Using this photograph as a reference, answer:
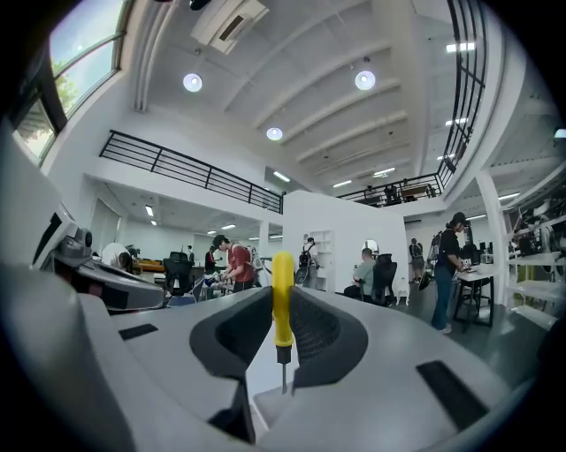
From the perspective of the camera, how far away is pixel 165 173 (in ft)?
8.434

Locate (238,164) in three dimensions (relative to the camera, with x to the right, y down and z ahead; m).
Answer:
(-1.523, -1.979, 4.135)

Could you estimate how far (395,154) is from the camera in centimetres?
459.8

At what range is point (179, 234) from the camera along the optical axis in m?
5.922

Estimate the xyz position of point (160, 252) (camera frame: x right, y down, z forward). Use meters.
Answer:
(-6.147, 1.425, 5.183)

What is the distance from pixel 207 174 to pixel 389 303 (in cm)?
495.5

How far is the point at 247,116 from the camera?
3.994m

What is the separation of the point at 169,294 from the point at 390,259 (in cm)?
417.0

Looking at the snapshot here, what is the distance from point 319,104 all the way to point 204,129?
3.821 m

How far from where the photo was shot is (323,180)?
736.5 cm

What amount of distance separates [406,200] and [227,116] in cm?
681.8

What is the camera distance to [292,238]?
435.3cm

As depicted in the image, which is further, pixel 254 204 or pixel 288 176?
pixel 288 176

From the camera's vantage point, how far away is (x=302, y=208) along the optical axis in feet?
14.324

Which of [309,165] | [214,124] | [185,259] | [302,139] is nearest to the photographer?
[185,259]

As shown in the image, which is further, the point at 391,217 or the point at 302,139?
the point at 302,139

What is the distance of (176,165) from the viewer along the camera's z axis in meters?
2.712
